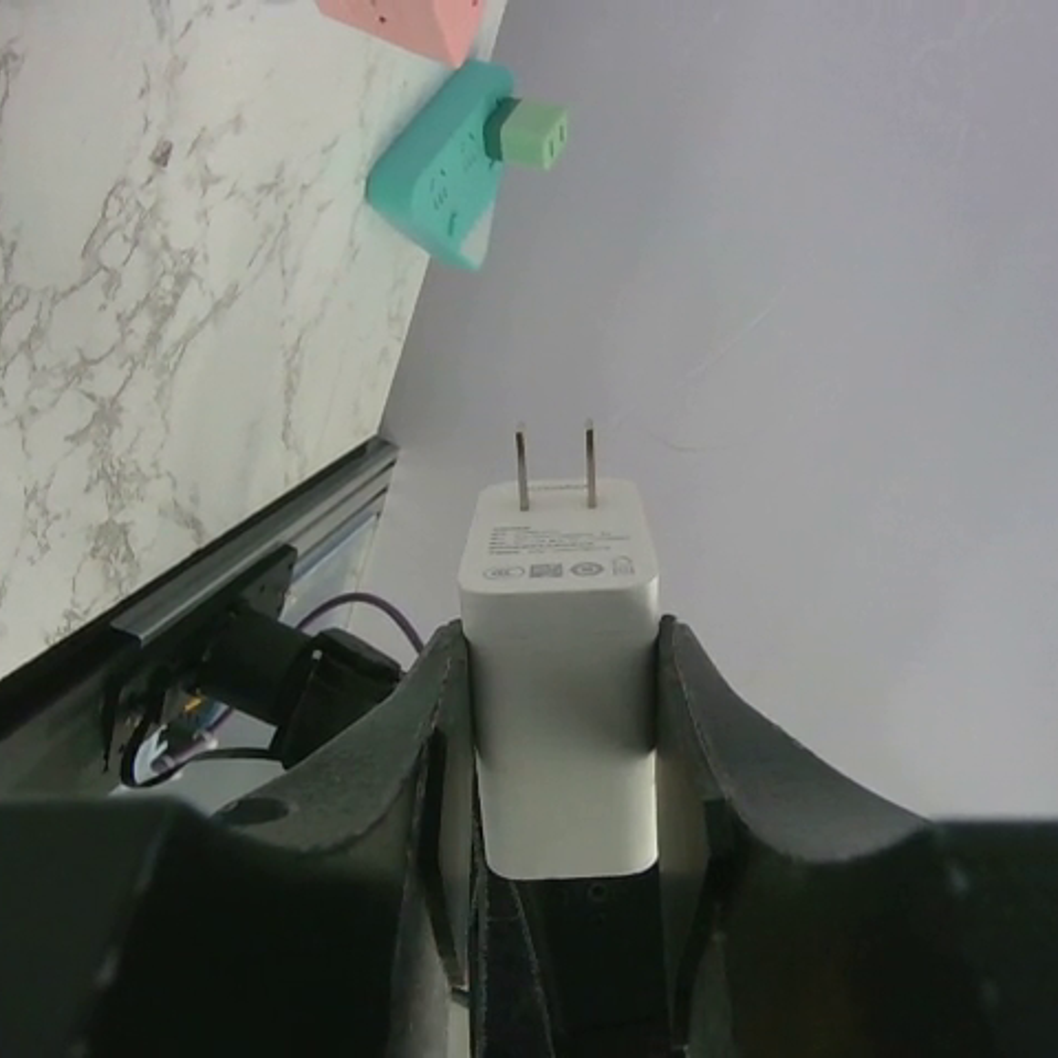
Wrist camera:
### What's the end-to-end length of the white adapter located at column 558, row 574? Reply in plain English.
Best guess, 0.069 meters.

